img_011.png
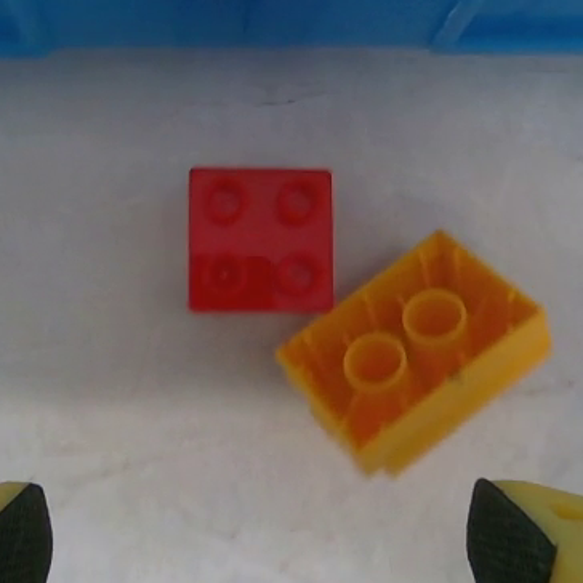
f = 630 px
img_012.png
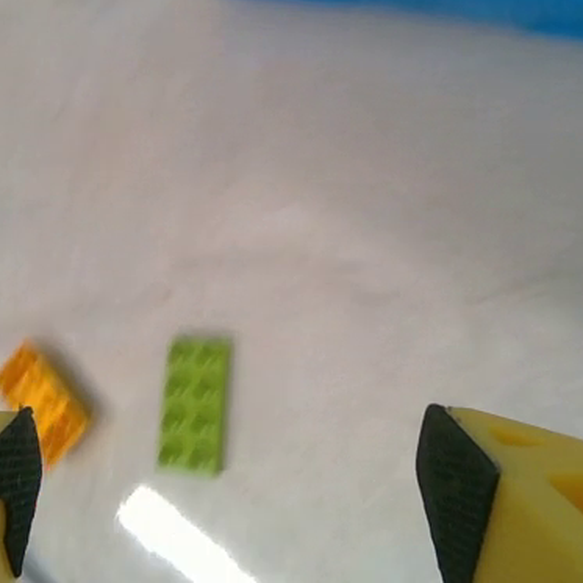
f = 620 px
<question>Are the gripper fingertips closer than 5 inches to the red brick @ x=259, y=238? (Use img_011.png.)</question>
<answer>yes</answer>
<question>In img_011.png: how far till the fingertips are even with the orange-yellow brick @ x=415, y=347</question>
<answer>1.7 inches</answer>
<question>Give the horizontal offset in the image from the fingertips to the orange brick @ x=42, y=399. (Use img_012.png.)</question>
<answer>left 3.7 inches</answer>
